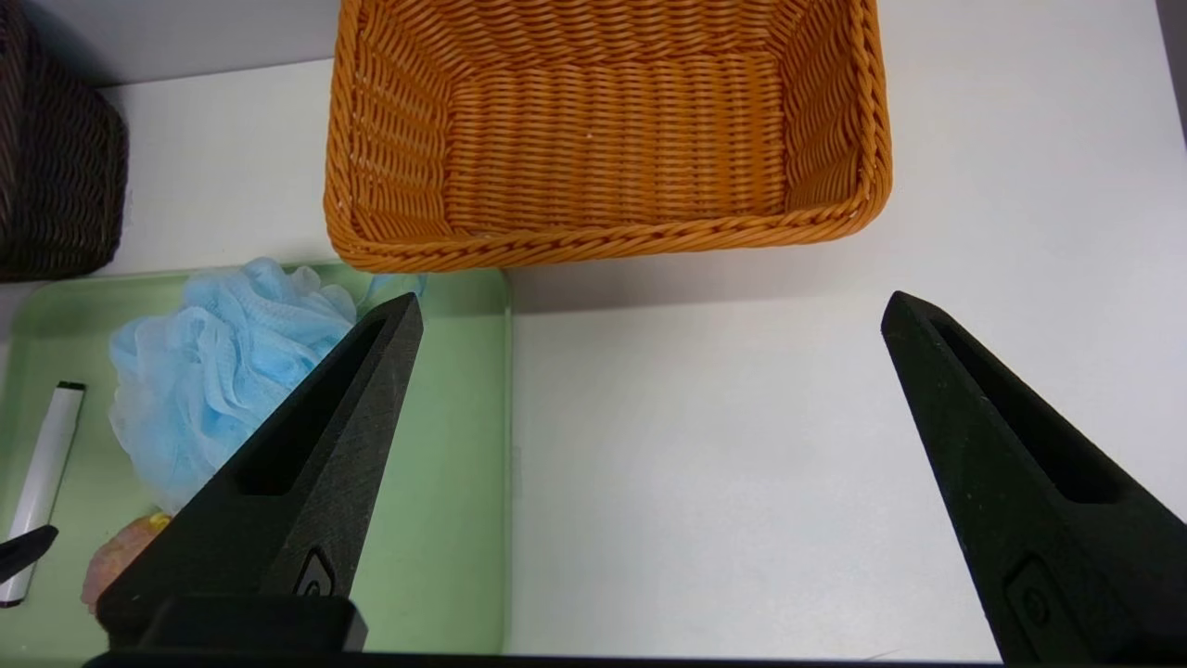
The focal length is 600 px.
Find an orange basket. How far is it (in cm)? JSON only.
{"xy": [562, 131], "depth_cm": 40.7}
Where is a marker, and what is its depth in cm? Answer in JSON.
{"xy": [59, 423], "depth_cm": 41.7}
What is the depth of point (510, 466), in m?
0.38
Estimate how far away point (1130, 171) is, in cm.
35.7
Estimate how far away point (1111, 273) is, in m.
0.35
